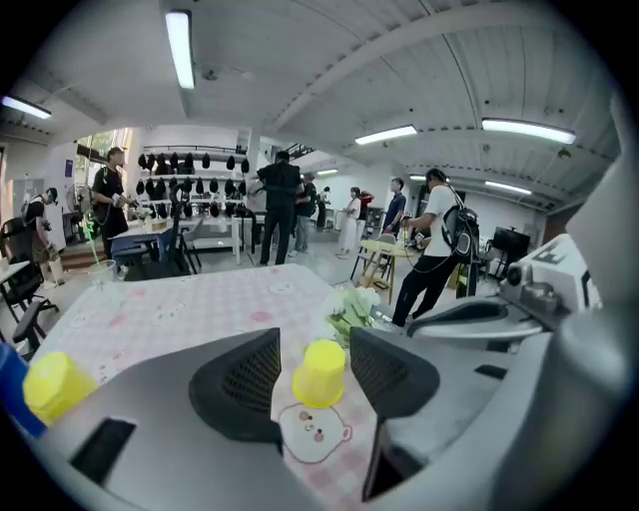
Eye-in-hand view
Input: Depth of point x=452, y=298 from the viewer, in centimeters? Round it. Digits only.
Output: 203
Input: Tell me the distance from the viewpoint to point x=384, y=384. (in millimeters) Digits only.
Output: 62
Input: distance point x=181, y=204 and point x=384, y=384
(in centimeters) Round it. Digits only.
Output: 136
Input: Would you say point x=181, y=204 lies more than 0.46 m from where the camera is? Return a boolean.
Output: True
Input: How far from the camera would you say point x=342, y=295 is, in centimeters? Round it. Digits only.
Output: 27
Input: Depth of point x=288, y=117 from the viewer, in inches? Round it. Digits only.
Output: 89
